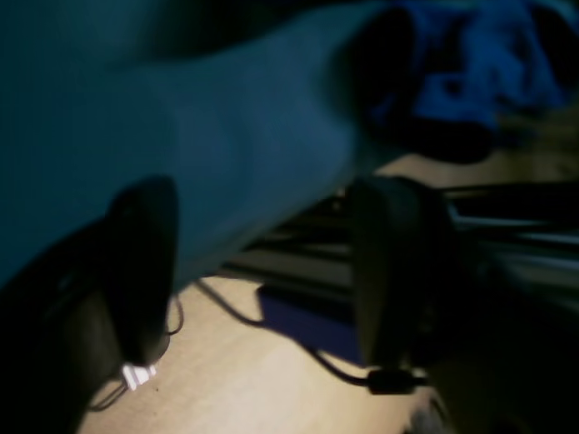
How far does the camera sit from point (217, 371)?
1.150 m

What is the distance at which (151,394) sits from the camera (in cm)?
101.3

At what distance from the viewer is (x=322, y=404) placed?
1441mm

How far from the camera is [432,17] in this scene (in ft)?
0.709

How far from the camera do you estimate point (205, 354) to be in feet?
3.680

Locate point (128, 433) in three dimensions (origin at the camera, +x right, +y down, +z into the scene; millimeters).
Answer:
(-360, 484, 975)

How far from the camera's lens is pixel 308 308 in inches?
15.25

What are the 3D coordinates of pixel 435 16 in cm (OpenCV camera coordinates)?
(6.8, -9.3, 21.8)

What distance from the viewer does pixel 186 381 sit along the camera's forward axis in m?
1.082

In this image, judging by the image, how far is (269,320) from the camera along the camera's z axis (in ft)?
1.431

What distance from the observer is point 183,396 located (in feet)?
3.538
